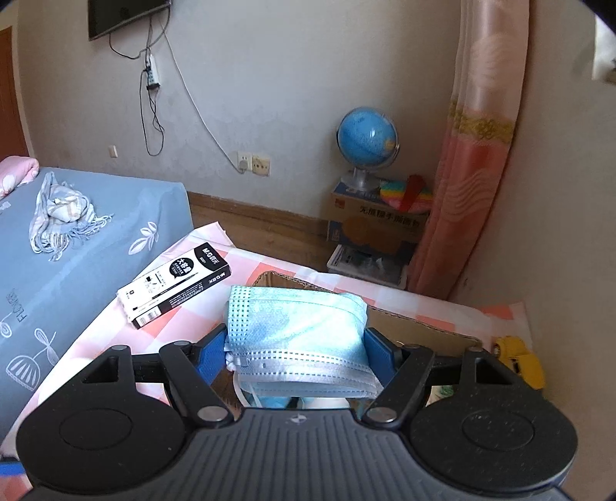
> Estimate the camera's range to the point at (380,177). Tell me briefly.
Somewhere near 104.6 cm.
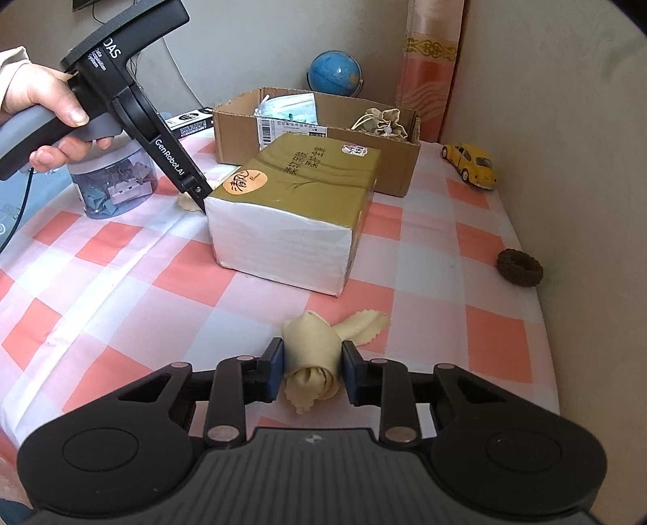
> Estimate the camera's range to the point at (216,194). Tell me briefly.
Somewhere near 17.9 cm.
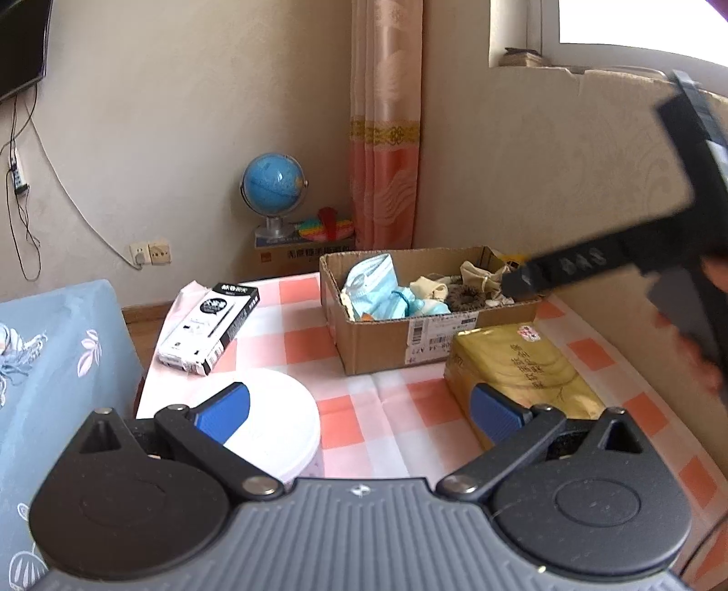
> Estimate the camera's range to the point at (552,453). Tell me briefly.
Somewhere near 8.2 cm.
